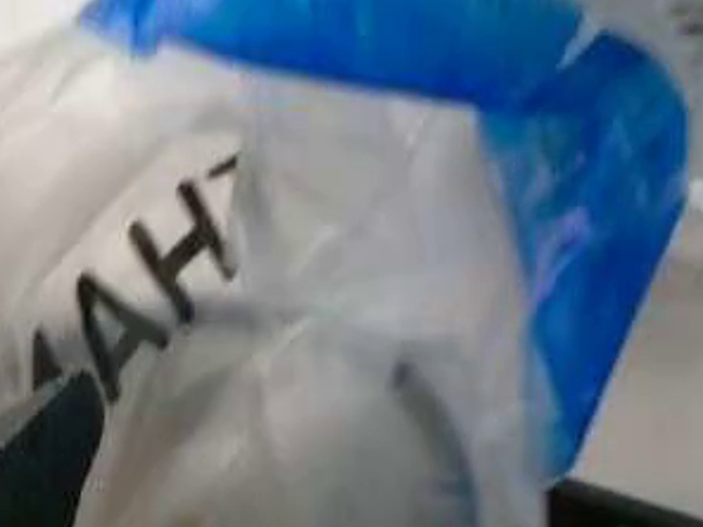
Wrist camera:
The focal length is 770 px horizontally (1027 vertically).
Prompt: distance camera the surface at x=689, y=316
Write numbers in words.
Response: seventeen inches

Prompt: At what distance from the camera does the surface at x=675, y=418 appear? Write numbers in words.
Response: eighteen inches

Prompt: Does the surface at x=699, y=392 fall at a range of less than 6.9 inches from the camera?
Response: no

